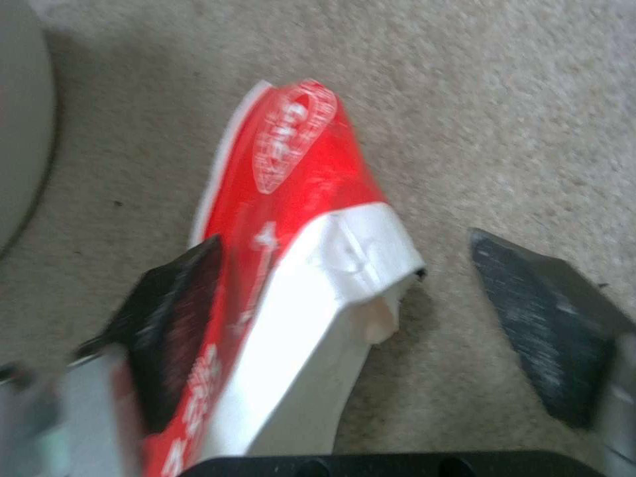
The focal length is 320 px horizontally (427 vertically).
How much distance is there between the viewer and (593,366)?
77 mm

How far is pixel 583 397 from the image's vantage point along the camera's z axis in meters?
0.079

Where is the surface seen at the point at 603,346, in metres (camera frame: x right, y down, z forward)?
(0.066, 0.019, 0.075)

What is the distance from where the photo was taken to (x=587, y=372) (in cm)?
7.8

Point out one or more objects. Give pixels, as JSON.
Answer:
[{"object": "red-and-white wrapper", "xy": [298, 219]}]

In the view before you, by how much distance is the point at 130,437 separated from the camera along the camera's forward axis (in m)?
0.065

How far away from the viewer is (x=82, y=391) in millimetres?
67

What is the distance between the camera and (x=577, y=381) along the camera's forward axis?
8.1cm

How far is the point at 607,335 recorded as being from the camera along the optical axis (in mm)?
74

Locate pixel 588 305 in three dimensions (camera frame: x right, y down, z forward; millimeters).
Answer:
(68, 13, 80)

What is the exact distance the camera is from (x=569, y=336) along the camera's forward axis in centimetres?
8.2
